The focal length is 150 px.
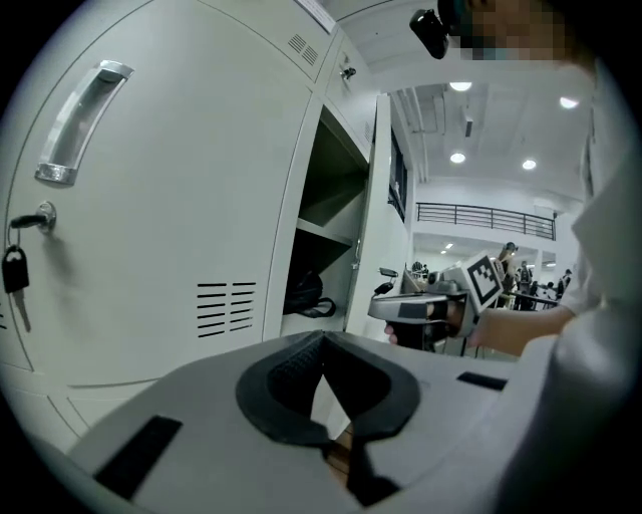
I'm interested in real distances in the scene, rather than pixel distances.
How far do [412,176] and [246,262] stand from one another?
6364 millimetres

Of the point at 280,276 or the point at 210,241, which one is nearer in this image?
the point at 210,241

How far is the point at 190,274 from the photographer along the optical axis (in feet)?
0.372

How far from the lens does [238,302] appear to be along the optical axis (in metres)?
0.157

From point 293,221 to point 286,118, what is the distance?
14.6 centimetres

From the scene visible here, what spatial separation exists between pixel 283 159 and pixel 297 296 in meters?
0.288

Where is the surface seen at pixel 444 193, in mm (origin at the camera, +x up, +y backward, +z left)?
(2376, -4558, -4647)

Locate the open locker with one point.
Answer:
(326,192)

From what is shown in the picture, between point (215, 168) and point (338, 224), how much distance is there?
432 millimetres

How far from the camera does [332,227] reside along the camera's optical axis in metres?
0.528

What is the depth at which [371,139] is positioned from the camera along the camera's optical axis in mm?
385

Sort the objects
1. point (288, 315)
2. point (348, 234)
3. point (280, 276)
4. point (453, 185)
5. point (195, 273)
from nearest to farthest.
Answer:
point (195, 273) < point (280, 276) < point (288, 315) < point (348, 234) < point (453, 185)

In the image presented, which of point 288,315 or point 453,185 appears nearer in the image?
point 288,315

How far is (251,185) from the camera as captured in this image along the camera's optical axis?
14.9cm

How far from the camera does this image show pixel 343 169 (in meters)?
0.450

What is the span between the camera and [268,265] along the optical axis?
18.5 centimetres

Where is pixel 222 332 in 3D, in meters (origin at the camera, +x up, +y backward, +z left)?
(-0.087, -0.144, 0.113)

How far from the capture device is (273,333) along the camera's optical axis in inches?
8.06
